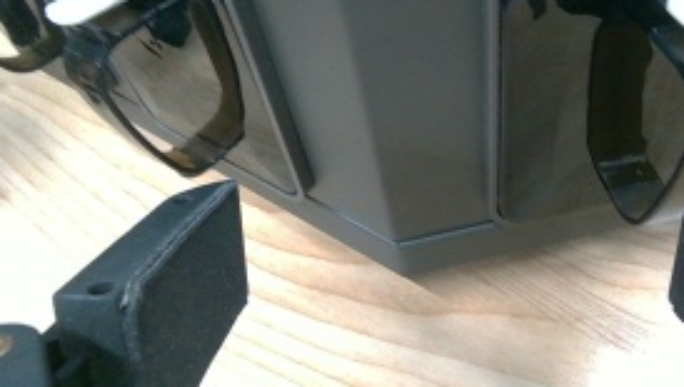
Question: Quick one: the surface at [328, 335] or the surface at [175, 16], which is farther out from the camera?
Answer: the surface at [328, 335]

Question: Quick one: the surface at [293, 46] or the surface at [532, 345], which is farther out from the camera?
Answer: the surface at [532, 345]

Question: Quick one: the surface at [423, 345] or the surface at [190, 26], which is farther out from the camera?
Answer: the surface at [423, 345]

Question: Tell me how far into the scene the surface at [560, 233] sits, measured from the camera.
Answer: 0.172 m

